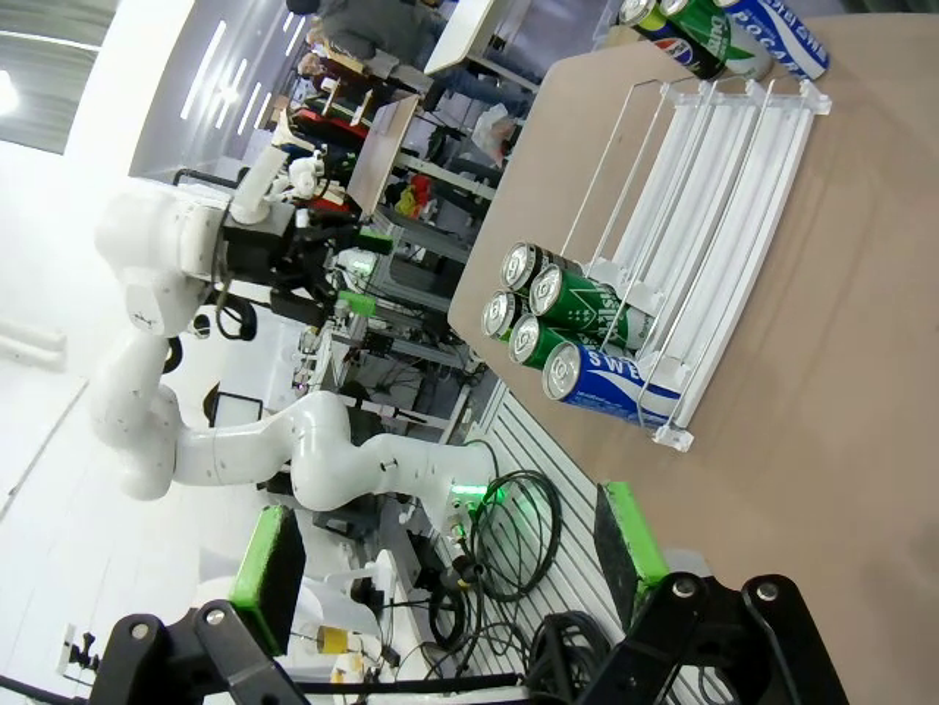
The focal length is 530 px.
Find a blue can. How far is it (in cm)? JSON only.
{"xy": [584, 378], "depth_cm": 43.4}
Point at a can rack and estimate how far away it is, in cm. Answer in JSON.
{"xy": [685, 263], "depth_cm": 52.8}
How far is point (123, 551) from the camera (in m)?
2.28
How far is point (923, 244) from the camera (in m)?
0.29
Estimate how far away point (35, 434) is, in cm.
260.5
